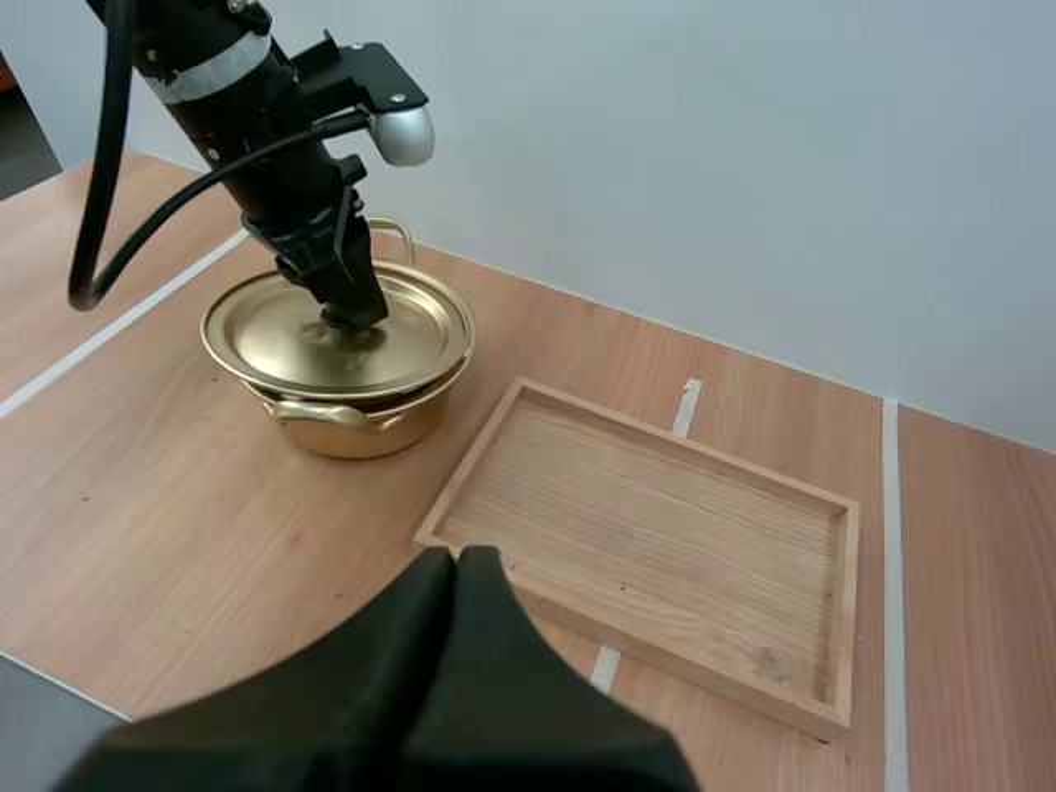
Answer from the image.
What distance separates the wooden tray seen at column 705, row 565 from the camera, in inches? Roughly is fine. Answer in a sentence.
The depth of the wooden tray seen at column 705, row 565 is 16 inches.
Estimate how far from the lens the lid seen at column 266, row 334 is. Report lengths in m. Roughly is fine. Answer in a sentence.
The camera sees the lid seen at column 266, row 334 at a depth of 0.41 metres.
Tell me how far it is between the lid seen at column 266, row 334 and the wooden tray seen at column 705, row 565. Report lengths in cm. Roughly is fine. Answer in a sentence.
Between the lid seen at column 266, row 334 and the wooden tray seen at column 705, row 565, the distance is 32 centimetres.
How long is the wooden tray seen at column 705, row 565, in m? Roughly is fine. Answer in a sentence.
The longest measurement of the wooden tray seen at column 705, row 565 is around 0.26 metres.
